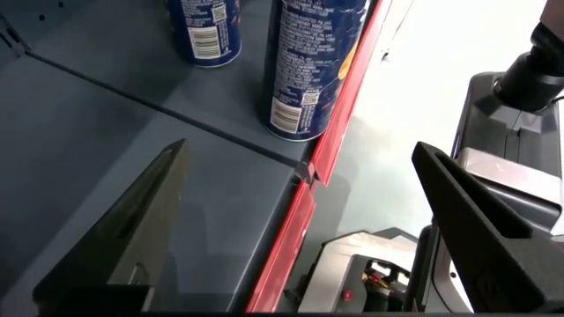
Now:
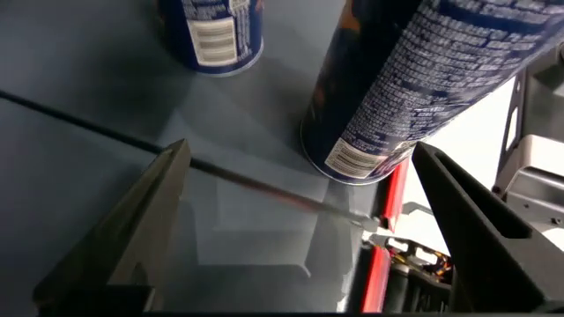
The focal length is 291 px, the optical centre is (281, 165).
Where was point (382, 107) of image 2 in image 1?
[284, 66]
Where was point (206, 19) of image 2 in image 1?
[199, 26]
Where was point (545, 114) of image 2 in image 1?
[480, 133]
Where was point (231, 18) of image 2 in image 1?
[215, 27]
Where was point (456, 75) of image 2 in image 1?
[308, 43]
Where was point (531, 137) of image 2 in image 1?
[468, 150]
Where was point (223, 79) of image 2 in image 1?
[212, 70]
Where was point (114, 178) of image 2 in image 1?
[130, 122]
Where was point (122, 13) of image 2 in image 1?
[149, 27]
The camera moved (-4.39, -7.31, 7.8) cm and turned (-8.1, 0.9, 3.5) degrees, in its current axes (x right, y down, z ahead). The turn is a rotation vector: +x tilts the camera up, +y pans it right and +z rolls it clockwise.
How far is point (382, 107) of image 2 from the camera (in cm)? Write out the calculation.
In image 1: (284, 66)
Lens distortion: small
With the camera's turn undone = (284, 66) rotated by (8.1, -0.9, -3.5) degrees = (272, 18)
Parallax in x = 272 - 382 = -110 px
Pixels from centre = 272 - 281 = -9 px
Depth = (focal length · move right - pixels from centre · move ahead) / parallax = (291 · (-4.39) - (-9) · 7.8) / (-110) = (-1277.49 - (-70.2)) / (-110) = -1207.29 / (-110) = 11.0 cm
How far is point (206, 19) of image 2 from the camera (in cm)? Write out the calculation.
In image 1: (199, 26)
Lens distortion: small
With the camera's turn undone = (199, 26) rotated by (8.1, -0.9, -3.5) degrees = (177, -23)
Parallax in y = -23 - 19 = -42 px
Pixels from centre = -23 - 165 = -188 px
Depth = (focal length · move down - pixels from centre · move ahead) / parallax = (291 · (-7.31) - (-188) · 7.8) / (-42) = (-2127.21 - (-1466.4)) / (-42) = -660.81 / (-42) = 15.7 cm
